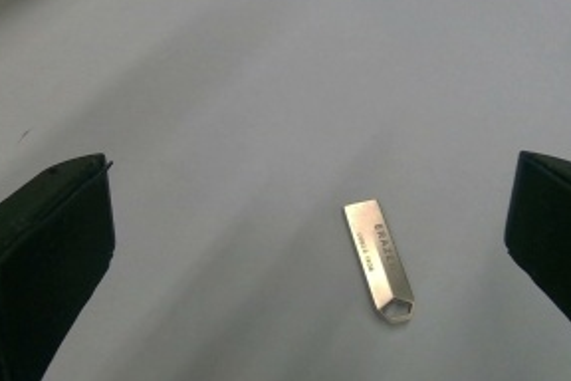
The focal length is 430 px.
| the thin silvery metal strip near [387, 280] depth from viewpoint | 0.132 meters. |
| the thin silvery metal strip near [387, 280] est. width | 0.012 meters. |
